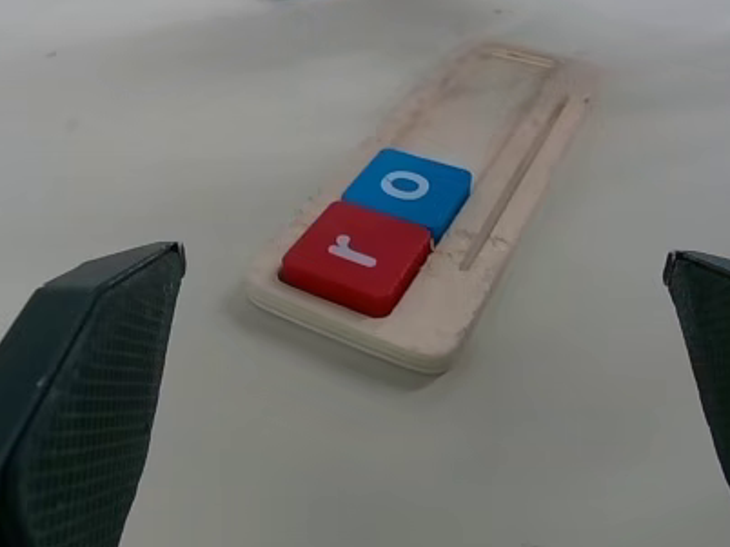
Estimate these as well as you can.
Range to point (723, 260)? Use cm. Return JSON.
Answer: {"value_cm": 9.2}
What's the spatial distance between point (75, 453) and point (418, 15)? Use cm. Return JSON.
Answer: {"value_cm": 28.3}
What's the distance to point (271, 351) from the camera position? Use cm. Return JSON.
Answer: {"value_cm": 16.7}
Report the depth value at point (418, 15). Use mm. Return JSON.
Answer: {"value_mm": 313}
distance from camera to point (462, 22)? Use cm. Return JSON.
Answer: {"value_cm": 30.4}
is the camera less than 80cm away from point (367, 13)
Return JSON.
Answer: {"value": true}
